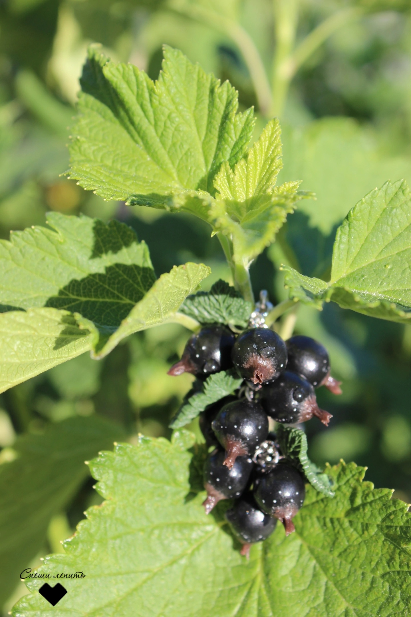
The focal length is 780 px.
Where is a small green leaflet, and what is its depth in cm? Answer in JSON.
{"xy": [154, 131], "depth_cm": 18.3}
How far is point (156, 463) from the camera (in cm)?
18.3
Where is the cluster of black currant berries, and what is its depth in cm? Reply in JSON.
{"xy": [247, 421], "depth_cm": 16.6}
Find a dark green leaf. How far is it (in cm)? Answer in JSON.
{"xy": [218, 306], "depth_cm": 17.5}
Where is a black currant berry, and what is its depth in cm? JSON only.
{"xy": [291, 400], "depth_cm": 16.8}
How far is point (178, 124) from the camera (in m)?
0.180
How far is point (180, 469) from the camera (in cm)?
18.5
